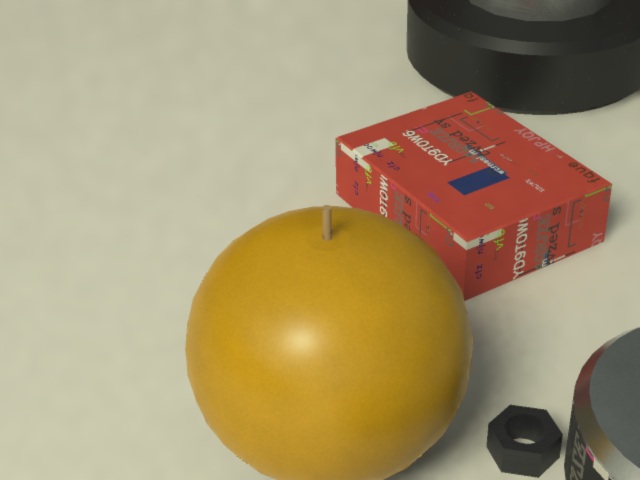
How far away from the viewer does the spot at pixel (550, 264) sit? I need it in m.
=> 0.455
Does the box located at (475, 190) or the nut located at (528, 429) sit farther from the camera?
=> box
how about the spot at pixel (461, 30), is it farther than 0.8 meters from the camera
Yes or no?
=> No.
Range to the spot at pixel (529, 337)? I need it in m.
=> 0.423
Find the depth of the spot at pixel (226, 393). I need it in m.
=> 0.334
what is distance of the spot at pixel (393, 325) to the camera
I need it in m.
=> 0.326
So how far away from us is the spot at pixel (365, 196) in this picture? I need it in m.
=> 0.475
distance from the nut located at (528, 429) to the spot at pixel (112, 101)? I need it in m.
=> 0.268
